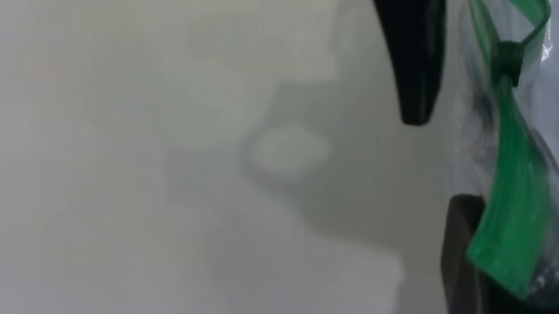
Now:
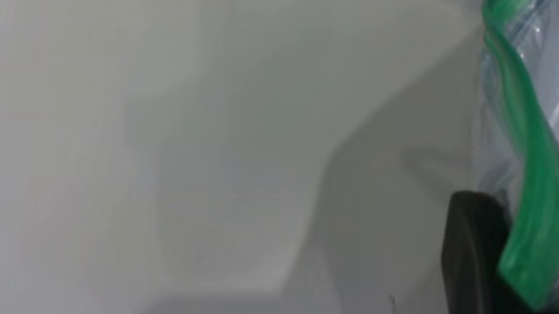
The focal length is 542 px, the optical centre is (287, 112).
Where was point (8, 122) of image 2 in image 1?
out of view
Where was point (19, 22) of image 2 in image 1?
out of view
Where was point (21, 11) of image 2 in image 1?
out of view
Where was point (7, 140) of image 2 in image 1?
out of view
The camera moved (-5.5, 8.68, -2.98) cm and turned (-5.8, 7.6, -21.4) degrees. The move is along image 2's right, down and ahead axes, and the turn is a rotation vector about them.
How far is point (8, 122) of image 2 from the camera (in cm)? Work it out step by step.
Match in image 1: out of view, so can't triangulate
Depth: about 27.7 cm
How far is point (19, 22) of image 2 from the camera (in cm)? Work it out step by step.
Match in image 1: out of view, so can't triangulate
Depth: about 29.4 cm
